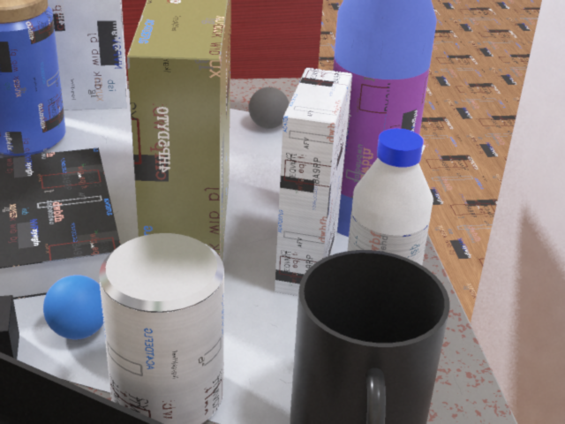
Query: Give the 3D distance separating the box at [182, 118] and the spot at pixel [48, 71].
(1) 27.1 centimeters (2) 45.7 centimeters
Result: (1)
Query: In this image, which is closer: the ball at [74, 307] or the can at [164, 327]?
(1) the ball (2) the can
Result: (2)
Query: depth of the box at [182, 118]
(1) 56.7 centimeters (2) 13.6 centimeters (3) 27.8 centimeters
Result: (1)
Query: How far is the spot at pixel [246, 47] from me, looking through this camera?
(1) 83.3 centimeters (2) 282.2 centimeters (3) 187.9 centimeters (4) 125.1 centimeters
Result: (4)
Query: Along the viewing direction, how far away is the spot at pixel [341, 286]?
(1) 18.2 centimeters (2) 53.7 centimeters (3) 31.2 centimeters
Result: (2)
